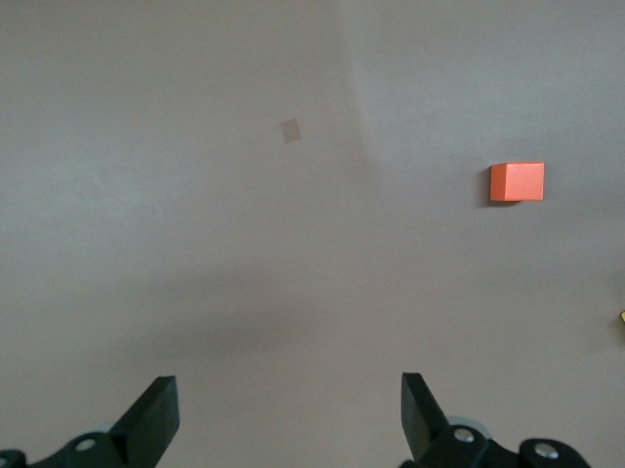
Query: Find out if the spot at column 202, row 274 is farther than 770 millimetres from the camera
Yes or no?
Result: no
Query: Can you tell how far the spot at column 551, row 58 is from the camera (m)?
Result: 0.506 metres
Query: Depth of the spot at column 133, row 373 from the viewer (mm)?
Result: 590 millimetres
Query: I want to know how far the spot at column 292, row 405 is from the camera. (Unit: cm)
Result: 58.3 centimetres
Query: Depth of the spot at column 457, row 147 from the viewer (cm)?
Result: 52.6 centimetres
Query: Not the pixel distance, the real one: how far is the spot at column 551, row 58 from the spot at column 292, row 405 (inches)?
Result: 24.3 inches
